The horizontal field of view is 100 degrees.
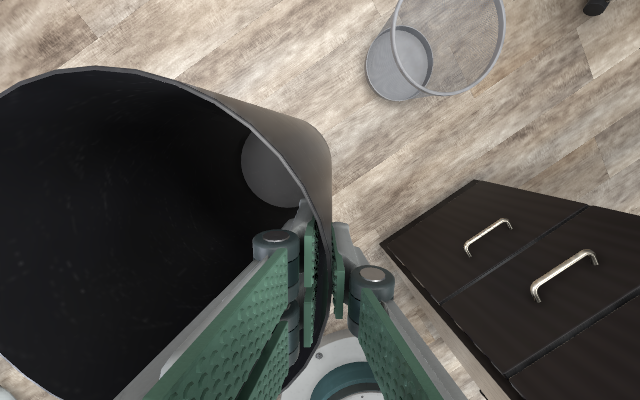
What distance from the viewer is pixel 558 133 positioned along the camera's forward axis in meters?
0.92

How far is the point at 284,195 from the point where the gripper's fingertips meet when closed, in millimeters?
444

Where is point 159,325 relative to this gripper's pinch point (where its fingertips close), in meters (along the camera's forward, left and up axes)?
(0.057, 0.138, -0.073)

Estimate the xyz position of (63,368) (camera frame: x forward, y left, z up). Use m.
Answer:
(0.170, 0.161, -0.105)

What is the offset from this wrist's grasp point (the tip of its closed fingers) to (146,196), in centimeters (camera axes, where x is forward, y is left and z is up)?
(11.7, 18.7, 3.7)

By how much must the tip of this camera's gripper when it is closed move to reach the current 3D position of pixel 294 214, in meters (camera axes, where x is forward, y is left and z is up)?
(0.381, 0.054, 0.004)

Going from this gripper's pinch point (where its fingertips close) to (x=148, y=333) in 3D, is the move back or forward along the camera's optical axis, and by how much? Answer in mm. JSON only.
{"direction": "forward", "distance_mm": 47}

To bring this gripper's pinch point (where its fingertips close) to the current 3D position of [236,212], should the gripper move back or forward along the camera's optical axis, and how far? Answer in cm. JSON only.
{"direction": "forward", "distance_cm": 31.0}

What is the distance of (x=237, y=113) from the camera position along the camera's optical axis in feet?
0.38

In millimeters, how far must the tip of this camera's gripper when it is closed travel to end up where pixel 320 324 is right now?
43

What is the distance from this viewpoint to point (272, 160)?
58.9cm

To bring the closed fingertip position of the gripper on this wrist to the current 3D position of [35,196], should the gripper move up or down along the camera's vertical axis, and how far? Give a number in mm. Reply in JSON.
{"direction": "up", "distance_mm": 36}

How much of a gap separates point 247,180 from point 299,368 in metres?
0.50

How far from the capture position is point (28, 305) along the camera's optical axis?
17.2 centimetres

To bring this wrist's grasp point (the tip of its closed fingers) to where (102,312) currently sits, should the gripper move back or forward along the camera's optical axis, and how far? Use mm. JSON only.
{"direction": "forward", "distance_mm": 36}

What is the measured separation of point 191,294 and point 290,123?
198mm

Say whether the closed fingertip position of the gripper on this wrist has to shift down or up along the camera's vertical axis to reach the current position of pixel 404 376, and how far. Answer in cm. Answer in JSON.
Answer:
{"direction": "down", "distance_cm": 1.7}

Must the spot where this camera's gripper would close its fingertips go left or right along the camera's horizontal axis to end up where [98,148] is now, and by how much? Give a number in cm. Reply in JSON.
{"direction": "left", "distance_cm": 17.0}

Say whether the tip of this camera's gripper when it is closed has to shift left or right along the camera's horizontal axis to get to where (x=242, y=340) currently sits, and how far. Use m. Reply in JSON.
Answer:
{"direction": "left", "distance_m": 0.024}
